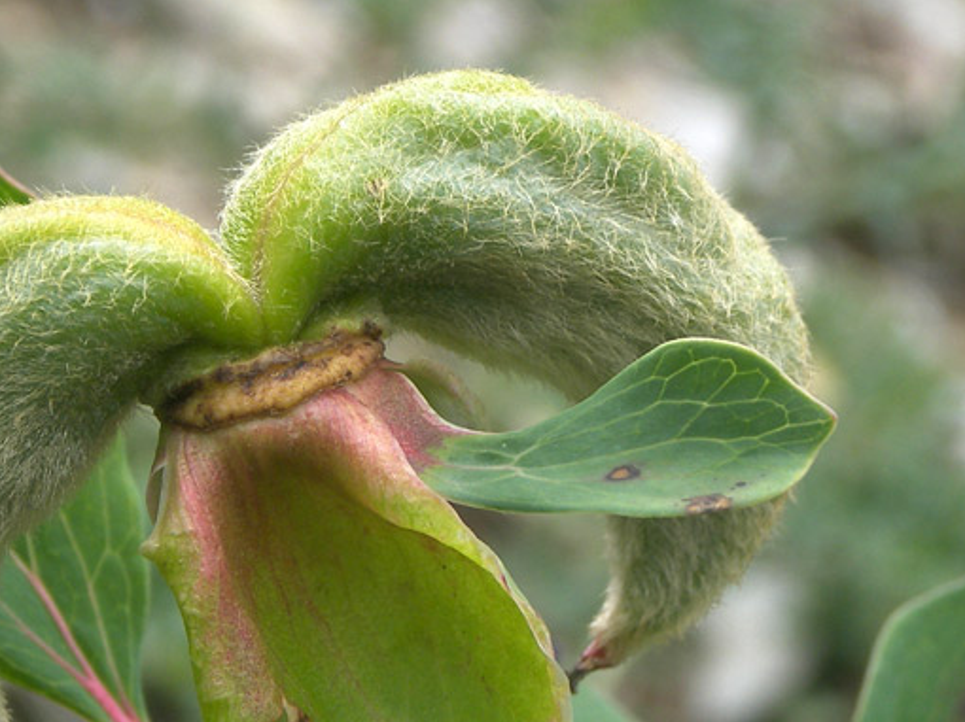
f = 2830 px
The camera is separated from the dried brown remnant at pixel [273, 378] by 14.8 centimetres.
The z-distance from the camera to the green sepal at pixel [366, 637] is 14.8 centimetres.
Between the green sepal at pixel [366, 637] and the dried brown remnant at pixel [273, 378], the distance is 1.4 centimetres.
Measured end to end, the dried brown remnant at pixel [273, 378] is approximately 1.2 centimetres.
